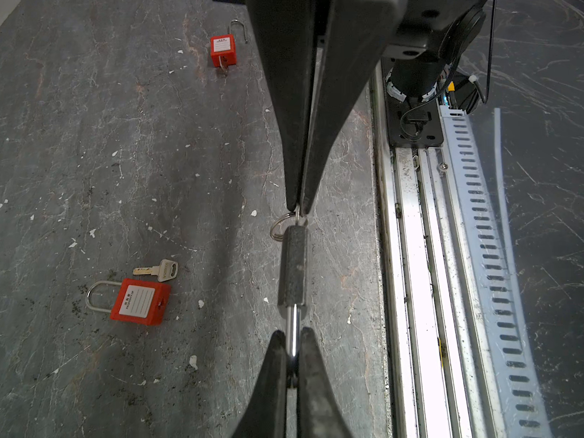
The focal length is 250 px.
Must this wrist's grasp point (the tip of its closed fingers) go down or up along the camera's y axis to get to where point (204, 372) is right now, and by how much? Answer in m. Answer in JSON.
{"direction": "down", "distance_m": 0.096}

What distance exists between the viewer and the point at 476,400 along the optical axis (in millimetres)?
234

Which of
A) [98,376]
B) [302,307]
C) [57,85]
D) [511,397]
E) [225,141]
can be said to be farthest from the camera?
[57,85]

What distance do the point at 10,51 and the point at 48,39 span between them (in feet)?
0.22

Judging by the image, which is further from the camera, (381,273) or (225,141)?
(225,141)

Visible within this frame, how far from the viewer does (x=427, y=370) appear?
24.5cm

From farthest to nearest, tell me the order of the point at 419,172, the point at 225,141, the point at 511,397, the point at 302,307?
the point at 225,141
the point at 419,172
the point at 511,397
the point at 302,307

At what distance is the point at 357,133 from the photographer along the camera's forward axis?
34.4 cm

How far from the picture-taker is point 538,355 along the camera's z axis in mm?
243

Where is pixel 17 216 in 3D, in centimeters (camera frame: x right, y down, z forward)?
(-35.8, -0.3, 32.1)

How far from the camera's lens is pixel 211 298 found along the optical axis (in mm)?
277

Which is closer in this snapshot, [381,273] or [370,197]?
[381,273]

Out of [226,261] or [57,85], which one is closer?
[226,261]

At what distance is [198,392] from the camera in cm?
24.8

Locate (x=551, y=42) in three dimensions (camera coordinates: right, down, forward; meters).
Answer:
(0.423, -0.268, 0.385)

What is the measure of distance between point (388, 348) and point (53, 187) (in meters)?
0.46

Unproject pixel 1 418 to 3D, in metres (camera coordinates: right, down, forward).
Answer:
(-0.280, 0.179, 0.247)

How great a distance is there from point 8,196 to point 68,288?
0.17m

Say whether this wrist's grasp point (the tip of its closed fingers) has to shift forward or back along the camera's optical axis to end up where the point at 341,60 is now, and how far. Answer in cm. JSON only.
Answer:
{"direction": "back", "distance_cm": 2.5}

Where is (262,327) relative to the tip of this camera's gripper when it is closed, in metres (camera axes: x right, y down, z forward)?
(-0.031, 0.060, 0.168)

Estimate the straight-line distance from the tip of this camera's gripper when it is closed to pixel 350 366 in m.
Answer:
0.19

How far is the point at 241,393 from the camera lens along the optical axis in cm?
24.6

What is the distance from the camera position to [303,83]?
0.252 ft

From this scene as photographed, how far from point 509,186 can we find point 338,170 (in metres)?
0.21

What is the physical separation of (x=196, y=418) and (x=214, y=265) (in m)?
0.14

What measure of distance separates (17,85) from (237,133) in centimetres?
40.0

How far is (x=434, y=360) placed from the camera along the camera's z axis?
0.813ft
